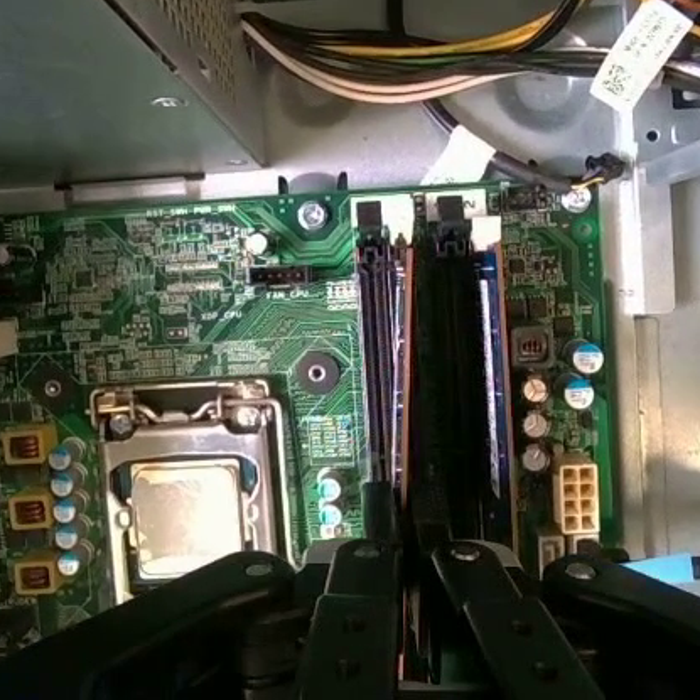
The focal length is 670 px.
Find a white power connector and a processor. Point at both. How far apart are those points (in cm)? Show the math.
White power connector: pixel (572, 491), depth ≈ 17.6 cm
Processor: pixel (184, 520), depth ≈ 18.4 cm
Offset across the image ≈ 10.5 cm
Depth offset = 18.4 - 17.6 = 0.8 cm
Distance = √(offset across the image² + depth offset²) = √(10.5² + 0.8²) = 10.5 cm
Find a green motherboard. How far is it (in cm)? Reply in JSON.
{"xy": [149, 279], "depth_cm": 18.6}
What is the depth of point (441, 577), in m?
0.110
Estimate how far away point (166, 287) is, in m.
0.186
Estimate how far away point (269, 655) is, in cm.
10.5
